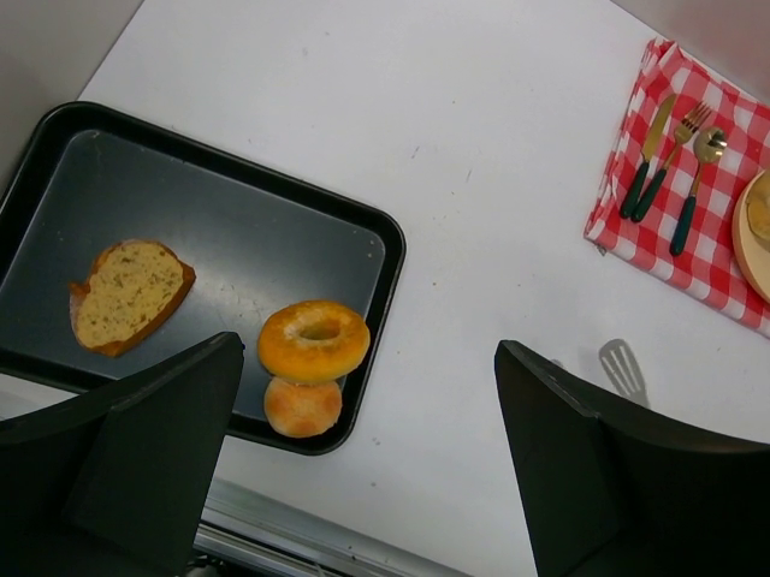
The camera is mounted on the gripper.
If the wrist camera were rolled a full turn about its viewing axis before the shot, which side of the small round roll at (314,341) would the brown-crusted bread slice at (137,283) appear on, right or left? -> Left.
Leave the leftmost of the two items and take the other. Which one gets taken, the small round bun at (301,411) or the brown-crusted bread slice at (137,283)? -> The small round bun.
